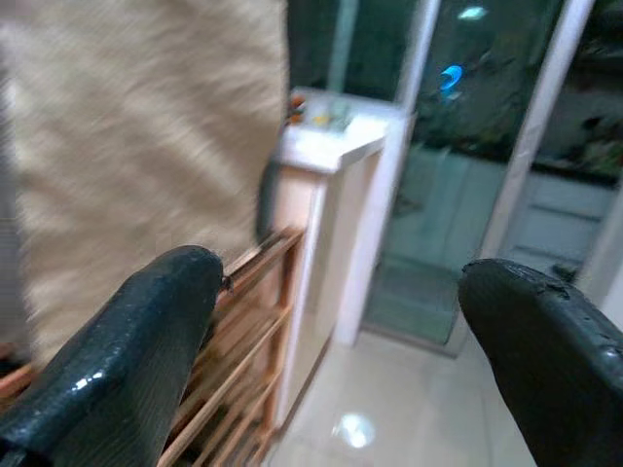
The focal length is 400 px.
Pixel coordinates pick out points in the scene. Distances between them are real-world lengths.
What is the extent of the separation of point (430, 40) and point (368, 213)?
548mm

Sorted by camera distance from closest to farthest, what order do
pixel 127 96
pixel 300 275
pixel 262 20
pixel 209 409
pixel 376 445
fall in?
pixel 127 96
pixel 262 20
pixel 209 409
pixel 300 275
pixel 376 445

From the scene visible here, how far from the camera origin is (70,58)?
0.245m

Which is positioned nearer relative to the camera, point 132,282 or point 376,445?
point 132,282

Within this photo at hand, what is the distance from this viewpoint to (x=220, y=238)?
47.8 centimetres

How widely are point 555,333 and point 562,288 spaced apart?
1.1 cm

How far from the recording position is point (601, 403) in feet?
0.197

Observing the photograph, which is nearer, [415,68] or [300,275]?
[300,275]

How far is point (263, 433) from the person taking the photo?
91.9cm

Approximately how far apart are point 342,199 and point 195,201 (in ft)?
1.805

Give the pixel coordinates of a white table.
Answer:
(332, 136)

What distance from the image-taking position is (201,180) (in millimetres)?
406

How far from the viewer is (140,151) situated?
1.032 feet

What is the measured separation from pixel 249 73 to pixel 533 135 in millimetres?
1018

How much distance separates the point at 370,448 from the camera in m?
1.001

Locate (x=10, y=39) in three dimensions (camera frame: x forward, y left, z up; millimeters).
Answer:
(213, 164, 102)

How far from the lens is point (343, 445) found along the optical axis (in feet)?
3.278

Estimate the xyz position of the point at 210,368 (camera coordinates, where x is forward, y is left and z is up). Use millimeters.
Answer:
(641, 166, -231)
